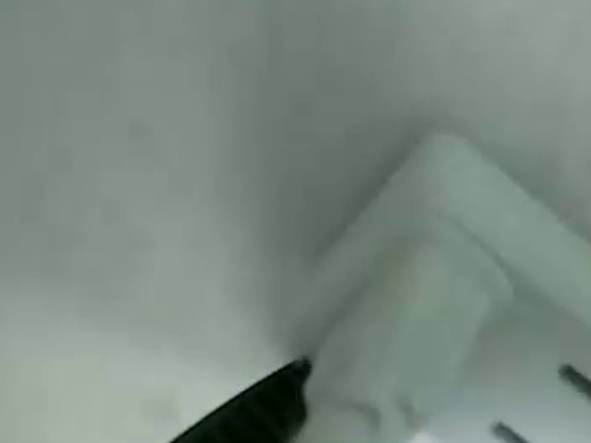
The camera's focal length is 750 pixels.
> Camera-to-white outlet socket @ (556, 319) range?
3.7 inches.
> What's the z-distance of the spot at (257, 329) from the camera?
4.7 inches.
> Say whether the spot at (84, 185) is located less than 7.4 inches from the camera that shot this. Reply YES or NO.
YES.
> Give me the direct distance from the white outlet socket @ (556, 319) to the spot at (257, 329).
1.9 inches.
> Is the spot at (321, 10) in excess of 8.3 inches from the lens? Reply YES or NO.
NO.
